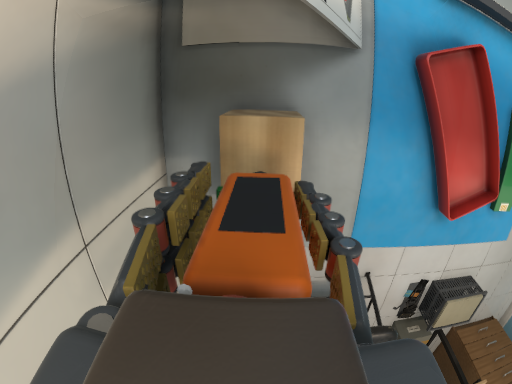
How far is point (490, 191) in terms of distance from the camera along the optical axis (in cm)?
26.0

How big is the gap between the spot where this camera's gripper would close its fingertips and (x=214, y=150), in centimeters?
13.8

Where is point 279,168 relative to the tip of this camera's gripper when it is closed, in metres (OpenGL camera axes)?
(0.023, 0.027, -0.049)

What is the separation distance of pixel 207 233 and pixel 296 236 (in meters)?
0.034

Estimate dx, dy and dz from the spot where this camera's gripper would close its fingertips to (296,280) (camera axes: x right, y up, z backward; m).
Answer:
(0.015, -0.019, 0.096)

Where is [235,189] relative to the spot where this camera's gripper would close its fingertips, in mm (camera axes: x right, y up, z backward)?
(-8, 9, 32)

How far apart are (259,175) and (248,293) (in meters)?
0.097

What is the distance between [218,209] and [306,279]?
0.184 feet

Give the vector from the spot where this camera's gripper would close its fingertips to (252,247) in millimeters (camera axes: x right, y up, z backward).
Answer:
(1, -12, 81)

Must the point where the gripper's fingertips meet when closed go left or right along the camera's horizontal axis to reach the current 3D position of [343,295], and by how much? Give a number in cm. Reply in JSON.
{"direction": "right", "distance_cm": 3.3}

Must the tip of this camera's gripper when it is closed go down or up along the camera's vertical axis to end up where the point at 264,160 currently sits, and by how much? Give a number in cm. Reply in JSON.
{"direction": "up", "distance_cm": 3.4}

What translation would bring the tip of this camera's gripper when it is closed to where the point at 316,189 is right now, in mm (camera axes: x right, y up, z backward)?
(74, 10, -128)

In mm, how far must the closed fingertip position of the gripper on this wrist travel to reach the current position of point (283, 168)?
62

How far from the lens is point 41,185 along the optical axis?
0.114 m

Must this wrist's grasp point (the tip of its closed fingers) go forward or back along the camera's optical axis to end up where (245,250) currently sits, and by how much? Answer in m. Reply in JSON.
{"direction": "back", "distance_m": 0.082}

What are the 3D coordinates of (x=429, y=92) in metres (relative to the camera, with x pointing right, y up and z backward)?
(0.190, 0.109, -0.221)

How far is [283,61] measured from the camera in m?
0.245

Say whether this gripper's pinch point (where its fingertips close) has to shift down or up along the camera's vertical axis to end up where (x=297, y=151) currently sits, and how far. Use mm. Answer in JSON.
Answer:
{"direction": "up", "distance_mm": 41}

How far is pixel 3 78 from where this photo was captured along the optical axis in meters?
0.074

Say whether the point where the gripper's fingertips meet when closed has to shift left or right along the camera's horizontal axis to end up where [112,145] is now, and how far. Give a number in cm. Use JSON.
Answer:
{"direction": "left", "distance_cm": 11.7}
